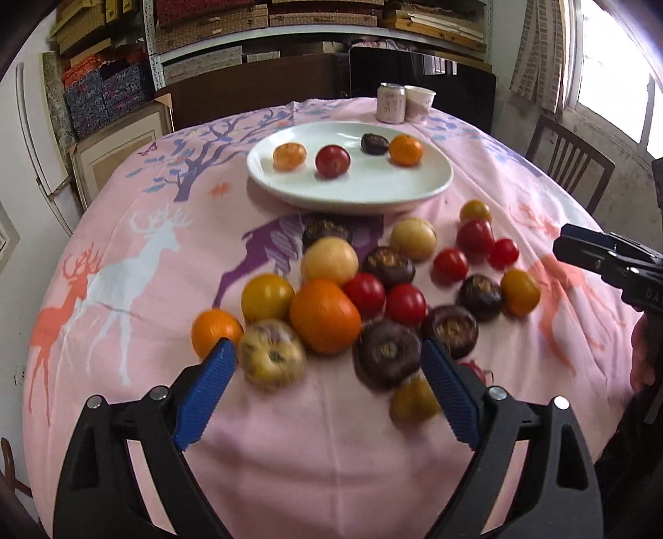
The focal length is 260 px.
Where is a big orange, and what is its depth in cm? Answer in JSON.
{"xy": [324, 316], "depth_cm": 14.1}
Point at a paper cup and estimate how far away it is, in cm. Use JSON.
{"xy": [419, 103], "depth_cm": 44.8}
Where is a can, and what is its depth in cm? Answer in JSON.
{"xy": [390, 102], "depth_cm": 44.5}
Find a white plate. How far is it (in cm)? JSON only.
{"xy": [373, 186], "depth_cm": 28.5}
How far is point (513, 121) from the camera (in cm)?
109.2
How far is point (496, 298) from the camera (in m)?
0.17
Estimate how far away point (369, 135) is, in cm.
34.0
